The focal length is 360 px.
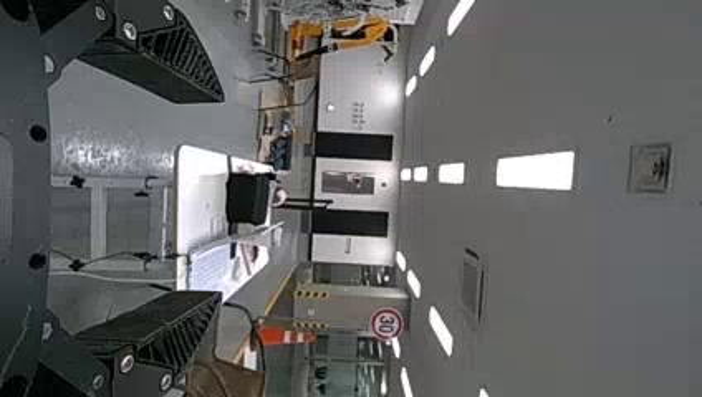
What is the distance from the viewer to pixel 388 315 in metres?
4.830

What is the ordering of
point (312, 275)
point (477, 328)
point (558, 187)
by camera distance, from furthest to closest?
1. point (312, 275)
2. point (477, 328)
3. point (558, 187)

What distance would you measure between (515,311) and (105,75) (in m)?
3.429

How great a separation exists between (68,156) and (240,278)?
2.970ft

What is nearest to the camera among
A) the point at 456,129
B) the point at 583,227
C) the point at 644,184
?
the point at 644,184

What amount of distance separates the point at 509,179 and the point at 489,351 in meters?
1.800

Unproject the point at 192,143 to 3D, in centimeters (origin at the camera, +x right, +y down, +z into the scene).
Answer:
(-120.3, -41.2, 271.0)

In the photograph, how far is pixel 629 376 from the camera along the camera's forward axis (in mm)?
1860

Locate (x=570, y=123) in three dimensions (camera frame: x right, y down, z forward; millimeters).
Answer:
(1544, -523, 2509)

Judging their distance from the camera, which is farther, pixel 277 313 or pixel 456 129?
pixel 277 313

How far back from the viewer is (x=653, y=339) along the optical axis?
1725mm

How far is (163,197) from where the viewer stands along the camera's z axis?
7.122 feet

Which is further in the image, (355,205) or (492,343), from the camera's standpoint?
(355,205)

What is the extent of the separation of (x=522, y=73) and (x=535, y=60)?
0.223 metres

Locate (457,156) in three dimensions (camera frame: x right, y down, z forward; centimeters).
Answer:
(153.2, -59.1, 516.4)

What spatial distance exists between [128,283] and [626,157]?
282.7 centimetres

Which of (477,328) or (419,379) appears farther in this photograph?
(419,379)

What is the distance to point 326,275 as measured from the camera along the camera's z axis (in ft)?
33.402

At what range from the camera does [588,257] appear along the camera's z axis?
7.312ft

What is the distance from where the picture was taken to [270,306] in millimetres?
6021

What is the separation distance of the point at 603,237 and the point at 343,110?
8.529m

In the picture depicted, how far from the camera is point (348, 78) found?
9.989 meters

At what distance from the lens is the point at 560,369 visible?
2460 millimetres
